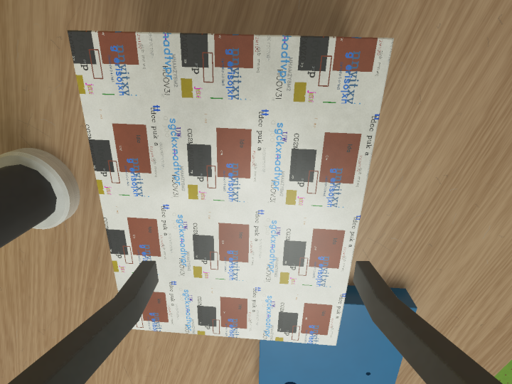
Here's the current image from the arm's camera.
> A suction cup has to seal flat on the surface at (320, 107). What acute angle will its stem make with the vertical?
about 0°
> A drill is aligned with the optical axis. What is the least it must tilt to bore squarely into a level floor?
about 22°
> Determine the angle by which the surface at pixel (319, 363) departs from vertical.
about 90°
